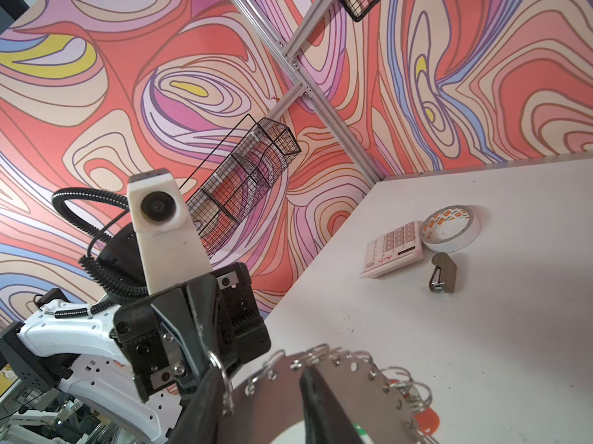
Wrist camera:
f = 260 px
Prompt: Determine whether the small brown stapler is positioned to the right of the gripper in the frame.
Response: yes

